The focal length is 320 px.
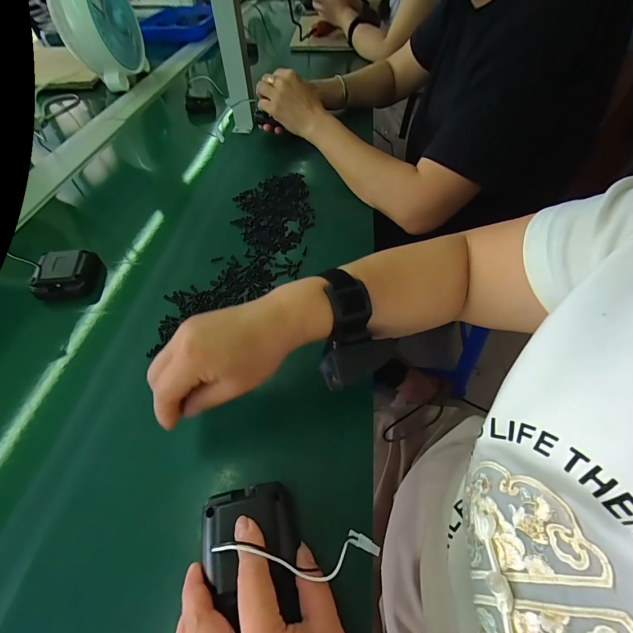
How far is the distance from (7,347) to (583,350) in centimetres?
82.5

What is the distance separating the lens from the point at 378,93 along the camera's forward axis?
29.73 inches

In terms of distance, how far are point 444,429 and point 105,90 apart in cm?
117.1

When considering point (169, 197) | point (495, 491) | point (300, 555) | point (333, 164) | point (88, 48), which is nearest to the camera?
point (495, 491)

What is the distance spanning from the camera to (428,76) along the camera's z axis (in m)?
0.699

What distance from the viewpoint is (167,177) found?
1112mm

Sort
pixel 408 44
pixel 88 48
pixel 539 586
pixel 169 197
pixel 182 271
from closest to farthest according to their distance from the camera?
pixel 539 586
pixel 182 271
pixel 408 44
pixel 88 48
pixel 169 197

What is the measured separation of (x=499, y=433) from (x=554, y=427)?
33mm

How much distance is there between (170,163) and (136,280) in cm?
88.2

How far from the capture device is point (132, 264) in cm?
45.1

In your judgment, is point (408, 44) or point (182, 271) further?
point (408, 44)

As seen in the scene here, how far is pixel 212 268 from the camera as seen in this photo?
1.421 ft

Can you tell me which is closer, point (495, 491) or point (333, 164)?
point (495, 491)

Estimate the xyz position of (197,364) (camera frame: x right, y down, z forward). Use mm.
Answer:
(-79, 32, 217)

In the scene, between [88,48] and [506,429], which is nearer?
[506,429]

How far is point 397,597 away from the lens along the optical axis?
324mm

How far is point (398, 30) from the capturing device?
960 millimetres

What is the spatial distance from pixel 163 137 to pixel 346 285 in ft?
3.518

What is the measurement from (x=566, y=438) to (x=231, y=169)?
2.210 ft

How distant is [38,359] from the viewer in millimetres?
620

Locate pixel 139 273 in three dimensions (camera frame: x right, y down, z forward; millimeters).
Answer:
(-244, -59, 445)

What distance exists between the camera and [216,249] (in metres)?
0.461

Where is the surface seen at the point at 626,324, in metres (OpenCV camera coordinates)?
(0.169, 0.004, 0.176)
